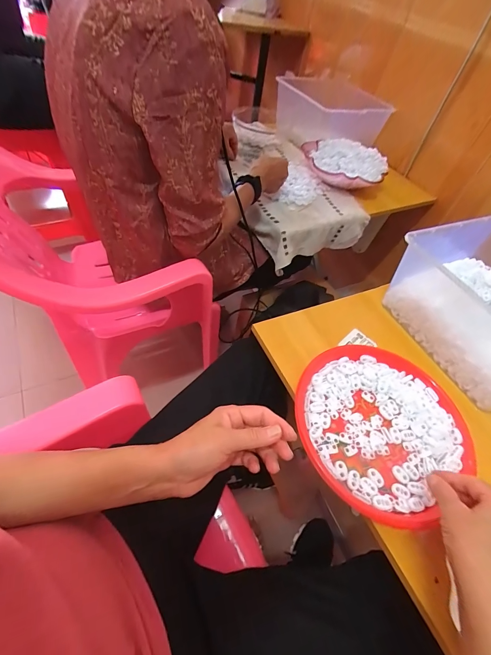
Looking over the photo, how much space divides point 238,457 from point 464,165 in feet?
2.981

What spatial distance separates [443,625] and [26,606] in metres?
0.374

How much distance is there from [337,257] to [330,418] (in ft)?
2.826

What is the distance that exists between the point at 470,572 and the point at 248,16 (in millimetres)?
1395

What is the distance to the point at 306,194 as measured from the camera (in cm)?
76.1

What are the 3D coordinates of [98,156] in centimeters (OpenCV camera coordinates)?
(-21.3, -24.7, 43.6)

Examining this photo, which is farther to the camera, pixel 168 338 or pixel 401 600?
pixel 168 338

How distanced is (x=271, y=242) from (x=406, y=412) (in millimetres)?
464

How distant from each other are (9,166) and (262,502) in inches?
37.71

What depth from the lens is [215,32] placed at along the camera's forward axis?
34.6 centimetres

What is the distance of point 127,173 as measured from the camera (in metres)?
0.482

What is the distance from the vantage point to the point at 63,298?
47.4cm

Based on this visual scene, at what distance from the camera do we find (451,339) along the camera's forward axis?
0.476m

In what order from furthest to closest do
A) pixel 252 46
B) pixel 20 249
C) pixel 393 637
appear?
pixel 252 46 → pixel 20 249 → pixel 393 637

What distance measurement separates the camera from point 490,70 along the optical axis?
0.648m

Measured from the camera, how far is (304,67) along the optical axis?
114.2 centimetres

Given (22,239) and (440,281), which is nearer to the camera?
(440,281)

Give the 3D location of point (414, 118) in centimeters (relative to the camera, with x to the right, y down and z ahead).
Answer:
(52.0, -64.4, 92.7)

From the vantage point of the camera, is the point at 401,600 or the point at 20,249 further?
the point at 20,249

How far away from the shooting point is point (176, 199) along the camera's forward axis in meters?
0.478

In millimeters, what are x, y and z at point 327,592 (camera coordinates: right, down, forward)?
(106, 341, 388)

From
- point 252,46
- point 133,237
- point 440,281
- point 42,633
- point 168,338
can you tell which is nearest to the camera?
point 42,633

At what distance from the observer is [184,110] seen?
392 millimetres
